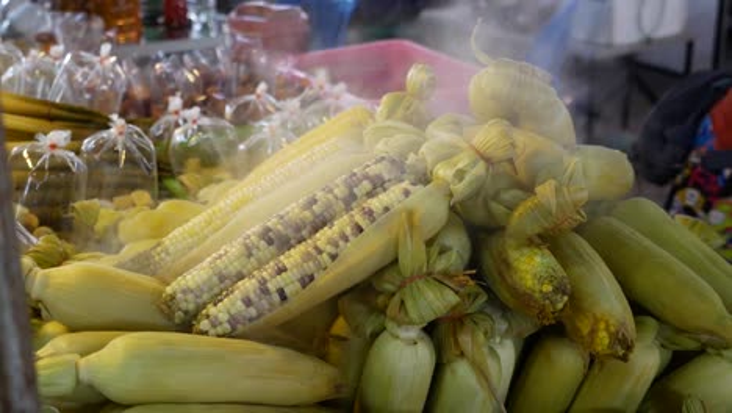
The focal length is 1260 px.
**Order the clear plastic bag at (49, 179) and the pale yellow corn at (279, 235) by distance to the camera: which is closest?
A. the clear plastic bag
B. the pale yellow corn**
B. the pale yellow corn

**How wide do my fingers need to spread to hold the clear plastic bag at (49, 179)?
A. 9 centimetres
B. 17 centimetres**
A. 9 centimetres

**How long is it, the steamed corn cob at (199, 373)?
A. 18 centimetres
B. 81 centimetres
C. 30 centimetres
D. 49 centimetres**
A. 18 centimetres

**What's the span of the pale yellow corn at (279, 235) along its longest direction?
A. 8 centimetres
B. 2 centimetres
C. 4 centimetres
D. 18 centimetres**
D. 18 centimetres

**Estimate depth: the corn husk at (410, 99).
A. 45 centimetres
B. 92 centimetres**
B. 92 centimetres

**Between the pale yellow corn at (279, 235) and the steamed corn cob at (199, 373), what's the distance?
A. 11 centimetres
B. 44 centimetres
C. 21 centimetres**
A. 11 centimetres

